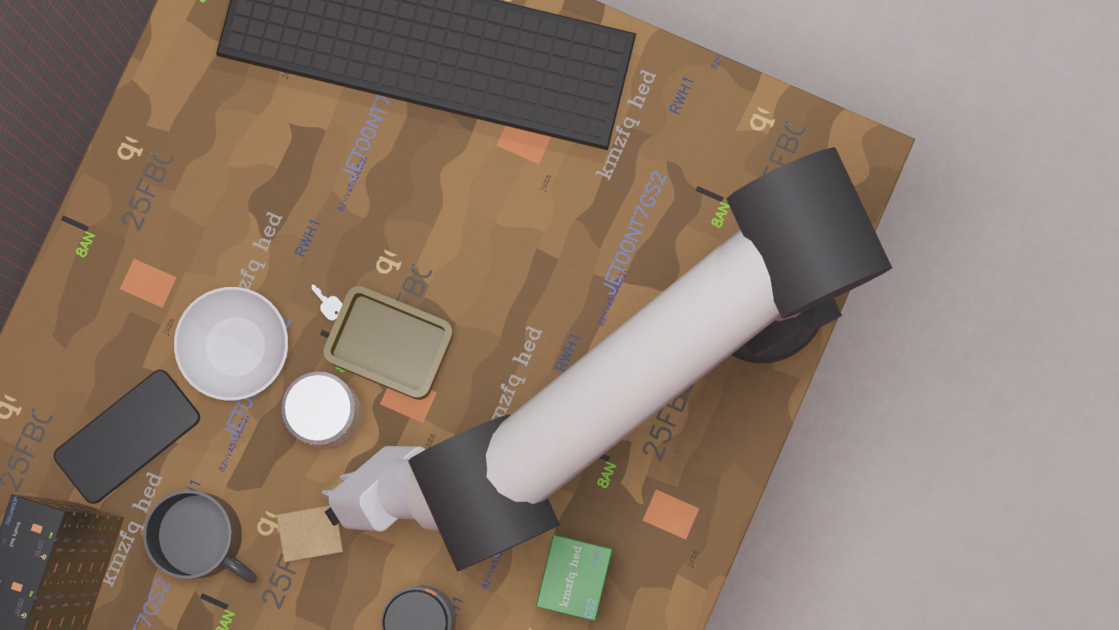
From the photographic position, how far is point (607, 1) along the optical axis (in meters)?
3.260

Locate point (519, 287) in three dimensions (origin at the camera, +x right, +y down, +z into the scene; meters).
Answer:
(-0.042, -0.030, 2.414)

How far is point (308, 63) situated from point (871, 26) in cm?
111.4

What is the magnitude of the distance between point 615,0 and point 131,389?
115.1 cm

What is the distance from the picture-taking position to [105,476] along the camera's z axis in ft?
7.811

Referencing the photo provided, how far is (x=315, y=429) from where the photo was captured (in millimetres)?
2286

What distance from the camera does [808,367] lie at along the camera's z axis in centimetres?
240.8

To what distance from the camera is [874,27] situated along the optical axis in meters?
3.259

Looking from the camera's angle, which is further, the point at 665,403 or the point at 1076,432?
the point at 1076,432

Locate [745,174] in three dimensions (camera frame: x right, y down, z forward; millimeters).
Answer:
(200, -151, 2430)

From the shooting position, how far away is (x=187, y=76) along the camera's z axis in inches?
95.93

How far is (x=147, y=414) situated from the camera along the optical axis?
2388mm

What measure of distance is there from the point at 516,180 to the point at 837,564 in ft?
3.275

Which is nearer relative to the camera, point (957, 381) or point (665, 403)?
point (665, 403)

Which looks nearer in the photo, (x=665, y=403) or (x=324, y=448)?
(x=665, y=403)

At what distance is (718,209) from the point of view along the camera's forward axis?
2425mm

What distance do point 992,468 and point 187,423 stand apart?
1291mm
